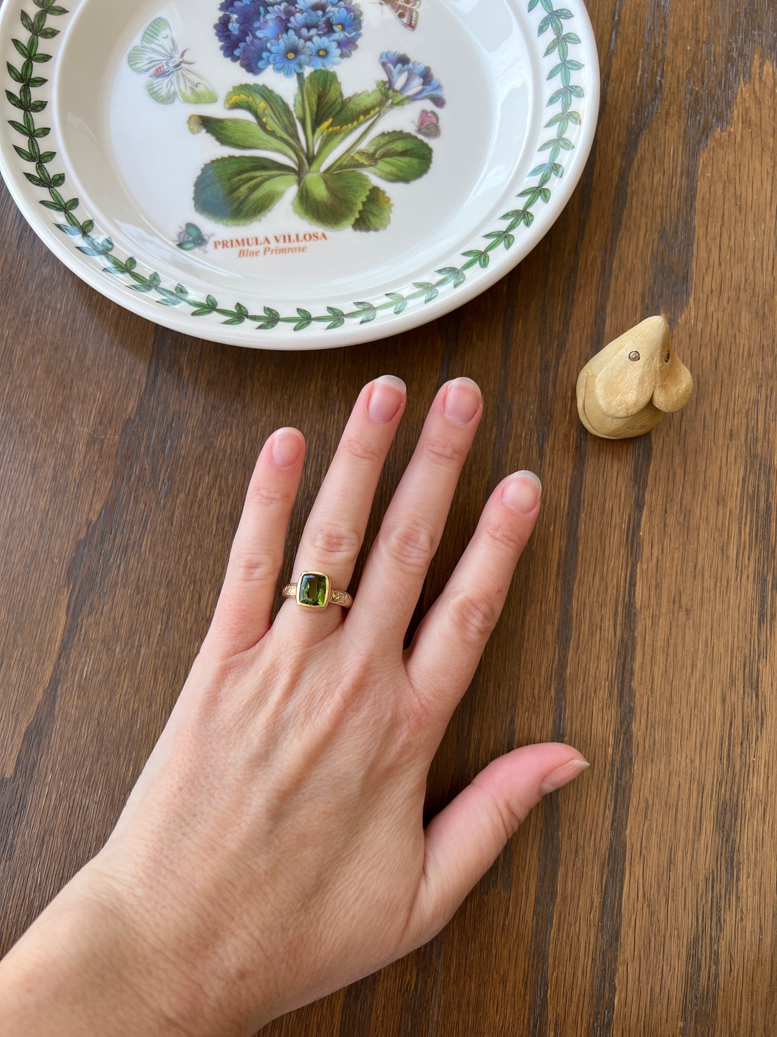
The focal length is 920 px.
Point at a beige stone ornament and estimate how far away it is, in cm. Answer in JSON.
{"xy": [633, 383], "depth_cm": 25.5}
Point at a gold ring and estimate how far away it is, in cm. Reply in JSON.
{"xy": [316, 592], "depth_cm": 26.2}
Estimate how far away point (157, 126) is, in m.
0.30
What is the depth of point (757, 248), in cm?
30.1
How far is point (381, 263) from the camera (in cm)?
28.6
